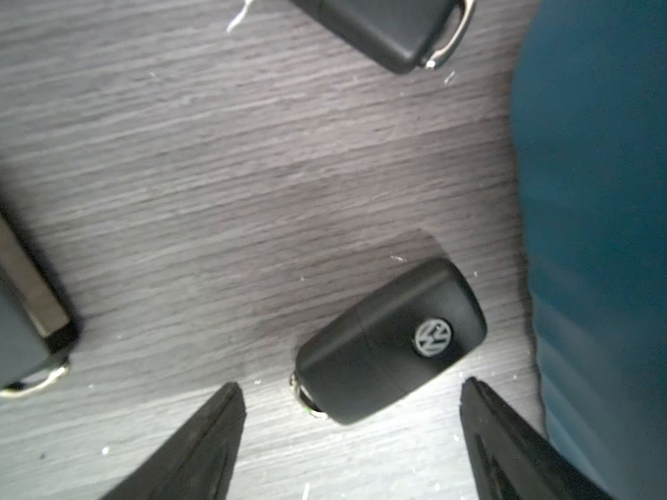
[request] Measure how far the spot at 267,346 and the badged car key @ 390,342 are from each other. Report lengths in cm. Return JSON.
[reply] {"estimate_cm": 4.5}
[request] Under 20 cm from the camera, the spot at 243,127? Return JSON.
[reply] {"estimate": true}
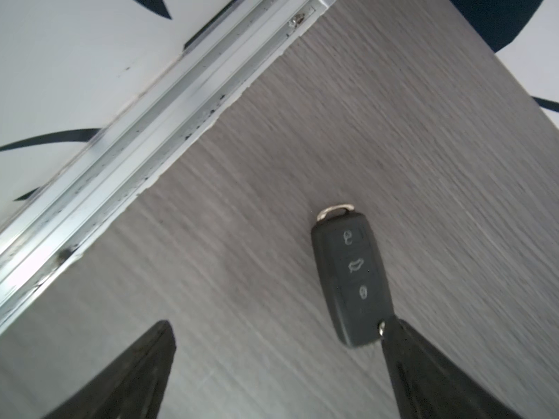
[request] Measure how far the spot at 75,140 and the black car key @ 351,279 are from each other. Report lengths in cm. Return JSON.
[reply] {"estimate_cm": 21.4}
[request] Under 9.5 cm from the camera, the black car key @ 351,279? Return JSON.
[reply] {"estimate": false}
